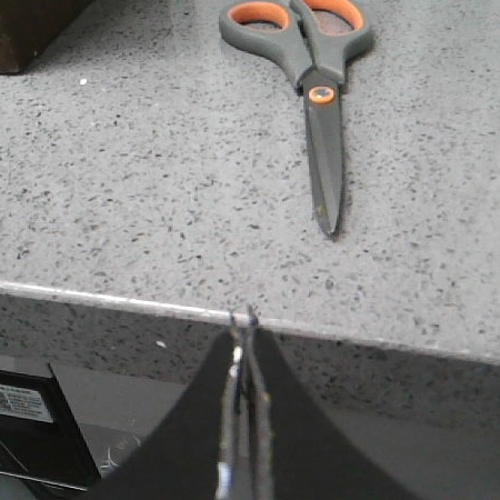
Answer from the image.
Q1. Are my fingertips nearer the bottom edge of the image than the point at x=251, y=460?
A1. no

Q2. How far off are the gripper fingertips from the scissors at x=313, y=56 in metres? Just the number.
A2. 0.186

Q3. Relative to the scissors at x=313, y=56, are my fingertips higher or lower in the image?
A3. lower

